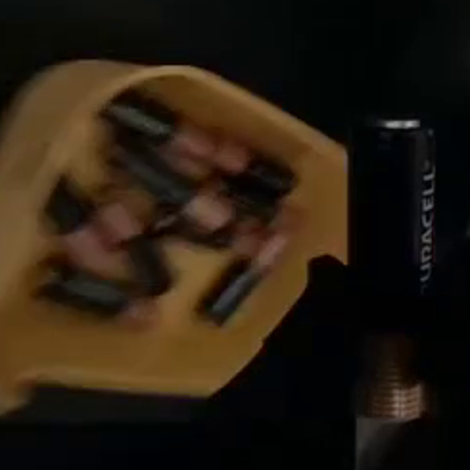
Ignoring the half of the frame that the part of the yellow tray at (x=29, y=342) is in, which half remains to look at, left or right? Right.
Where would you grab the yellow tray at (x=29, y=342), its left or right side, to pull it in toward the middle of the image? Right.
